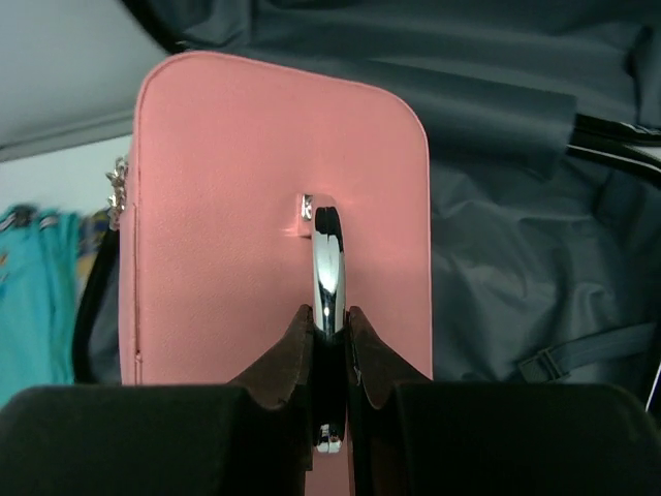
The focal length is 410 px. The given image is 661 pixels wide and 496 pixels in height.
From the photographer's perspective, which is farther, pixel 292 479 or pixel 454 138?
pixel 454 138

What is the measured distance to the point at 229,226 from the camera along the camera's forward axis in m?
0.146

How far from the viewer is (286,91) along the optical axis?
0.154 meters

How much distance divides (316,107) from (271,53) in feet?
0.871

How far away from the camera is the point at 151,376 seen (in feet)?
0.436

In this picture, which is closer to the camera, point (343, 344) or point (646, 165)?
point (343, 344)

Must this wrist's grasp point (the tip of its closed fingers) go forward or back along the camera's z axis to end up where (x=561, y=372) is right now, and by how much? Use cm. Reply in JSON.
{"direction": "forward", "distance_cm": 17.8}

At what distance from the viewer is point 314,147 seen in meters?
0.157

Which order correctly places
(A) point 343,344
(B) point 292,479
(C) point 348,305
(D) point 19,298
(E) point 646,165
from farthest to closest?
(D) point 19,298 → (E) point 646,165 → (C) point 348,305 → (A) point 343,344 → (B) point 292,479

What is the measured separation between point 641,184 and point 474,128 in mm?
131

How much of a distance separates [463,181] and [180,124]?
1.075ft

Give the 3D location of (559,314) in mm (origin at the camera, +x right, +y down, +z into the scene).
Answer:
(194, 55, 349)

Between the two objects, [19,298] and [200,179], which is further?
[19,298]

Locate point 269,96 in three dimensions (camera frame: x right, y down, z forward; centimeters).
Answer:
(-2.5, -5.8, 15.2)

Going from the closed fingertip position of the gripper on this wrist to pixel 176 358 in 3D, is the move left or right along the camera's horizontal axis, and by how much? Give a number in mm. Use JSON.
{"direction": "left", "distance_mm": 52}

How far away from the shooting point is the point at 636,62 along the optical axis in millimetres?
334

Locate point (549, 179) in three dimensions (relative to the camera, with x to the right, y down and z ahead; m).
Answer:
(0.184, -0.061, 0.346)

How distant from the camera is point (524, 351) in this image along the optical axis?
1.188 ft

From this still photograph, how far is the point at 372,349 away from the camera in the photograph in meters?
0.100

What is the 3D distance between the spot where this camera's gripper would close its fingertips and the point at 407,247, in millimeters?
44

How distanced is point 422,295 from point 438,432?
0.139 m

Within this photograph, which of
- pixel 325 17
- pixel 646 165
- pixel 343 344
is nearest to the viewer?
pixel 343 344

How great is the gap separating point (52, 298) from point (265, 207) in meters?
0.544

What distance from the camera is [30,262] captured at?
22.14 inches

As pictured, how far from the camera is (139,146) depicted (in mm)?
135

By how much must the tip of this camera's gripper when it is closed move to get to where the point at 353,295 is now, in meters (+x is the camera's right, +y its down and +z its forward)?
(0.009, -0.006, 0.010)

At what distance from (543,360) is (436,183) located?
0.194m
